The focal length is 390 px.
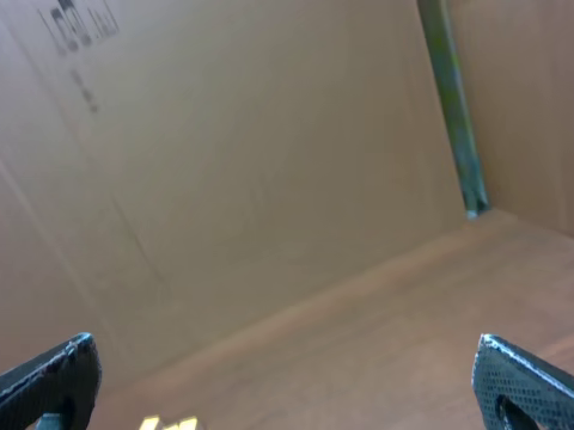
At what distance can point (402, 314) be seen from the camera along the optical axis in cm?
68.9

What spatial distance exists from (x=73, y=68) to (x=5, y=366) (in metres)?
0.61

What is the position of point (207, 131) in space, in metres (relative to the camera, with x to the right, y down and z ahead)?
(-0.146, -0.153, 0.712)

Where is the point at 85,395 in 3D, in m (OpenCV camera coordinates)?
(-0.046, 0.042, 0.089)

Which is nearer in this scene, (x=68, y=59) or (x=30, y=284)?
(x=68, y=59)

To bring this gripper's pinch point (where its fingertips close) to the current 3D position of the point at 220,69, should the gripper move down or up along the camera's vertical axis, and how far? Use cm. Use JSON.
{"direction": "up", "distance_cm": 29.2}

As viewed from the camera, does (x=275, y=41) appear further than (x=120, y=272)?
No

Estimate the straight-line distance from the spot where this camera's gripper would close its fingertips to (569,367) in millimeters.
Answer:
552

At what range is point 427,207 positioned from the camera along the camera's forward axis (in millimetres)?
840

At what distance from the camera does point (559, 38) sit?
53.7 centimetres

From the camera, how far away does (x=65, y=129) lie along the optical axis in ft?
2.19

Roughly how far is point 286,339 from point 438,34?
0.65m

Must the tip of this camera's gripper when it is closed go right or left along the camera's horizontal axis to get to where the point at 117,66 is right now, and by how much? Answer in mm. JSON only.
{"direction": "left", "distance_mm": 287}

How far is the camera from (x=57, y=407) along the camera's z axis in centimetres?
8.0

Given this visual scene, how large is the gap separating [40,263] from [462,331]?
2.487ft

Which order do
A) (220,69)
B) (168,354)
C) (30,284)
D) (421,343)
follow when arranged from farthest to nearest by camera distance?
(168,354) → (30,284) → (220,69) → (421,343)

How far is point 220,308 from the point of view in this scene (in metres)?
0.82

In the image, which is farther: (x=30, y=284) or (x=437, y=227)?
(x=437, y=227)

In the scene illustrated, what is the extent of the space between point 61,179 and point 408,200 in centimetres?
67.8

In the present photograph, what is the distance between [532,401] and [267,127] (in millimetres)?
690

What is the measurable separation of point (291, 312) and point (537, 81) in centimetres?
61.0

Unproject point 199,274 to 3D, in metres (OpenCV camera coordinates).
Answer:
(-0.179, 0.121, 0.793)

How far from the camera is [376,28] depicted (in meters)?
0.71

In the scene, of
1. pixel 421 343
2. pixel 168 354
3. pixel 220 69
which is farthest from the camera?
pixel 168 354

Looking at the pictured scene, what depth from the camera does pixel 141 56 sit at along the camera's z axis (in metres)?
0.66

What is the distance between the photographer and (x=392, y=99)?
754mm

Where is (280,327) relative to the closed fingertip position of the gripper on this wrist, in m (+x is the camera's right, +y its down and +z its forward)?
(-0.013, 0.198, 0.703)
